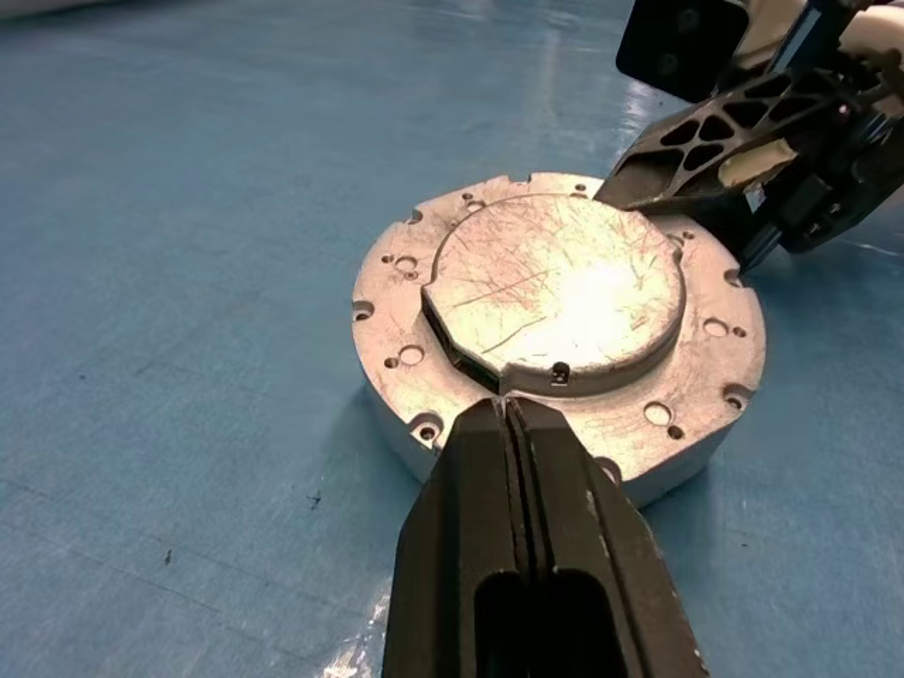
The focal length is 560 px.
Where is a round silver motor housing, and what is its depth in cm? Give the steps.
Pixel: (541, 293)
Edge pixels: (354, 310), (764, 358)
Size in pixels = sqrt((764 - 354)^2 + (358 - 310)^2) = 413 px
True size ≈ 8.9 cm
Distance from the camera = focal length * true size / size in pixels = 560 * 8.9 / 413 = 12.1 cm
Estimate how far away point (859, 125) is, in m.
0.145
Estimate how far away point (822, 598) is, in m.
0.116
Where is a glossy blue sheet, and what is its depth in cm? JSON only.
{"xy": [208, 158], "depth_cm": 26.6}
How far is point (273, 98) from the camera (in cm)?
33.2
